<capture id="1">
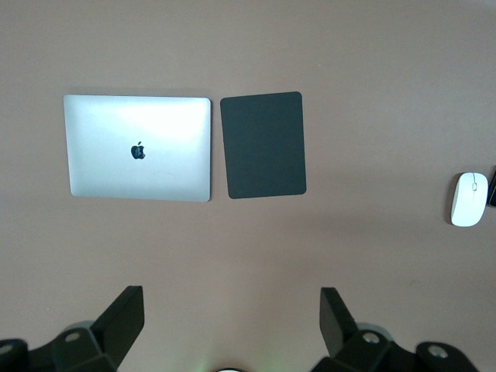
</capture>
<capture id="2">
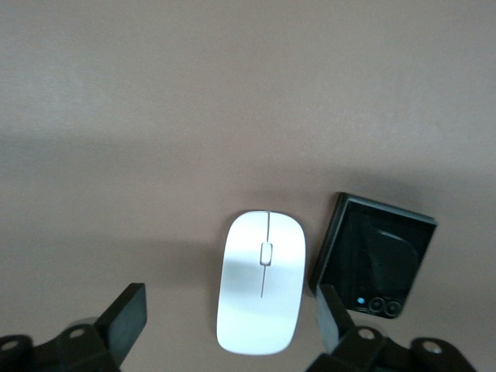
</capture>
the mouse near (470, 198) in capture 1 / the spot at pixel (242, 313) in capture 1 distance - 53.8 cm.
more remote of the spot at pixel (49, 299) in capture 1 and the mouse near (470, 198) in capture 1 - The spot at pixel (49, 299) in capture 1.
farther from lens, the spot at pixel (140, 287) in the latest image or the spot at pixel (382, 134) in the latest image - The spot at pixel (382, 134) in the latest image.
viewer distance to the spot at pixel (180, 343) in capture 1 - 71.0 cm.
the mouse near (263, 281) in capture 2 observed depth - 20.3 cm.
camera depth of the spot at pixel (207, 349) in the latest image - 23.5 cm.
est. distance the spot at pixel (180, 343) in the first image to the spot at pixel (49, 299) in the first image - 32.8 cm.
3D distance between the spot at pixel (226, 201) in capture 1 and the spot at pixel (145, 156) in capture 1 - 19.4 cm.
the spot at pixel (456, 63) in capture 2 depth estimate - 21.3 cm.
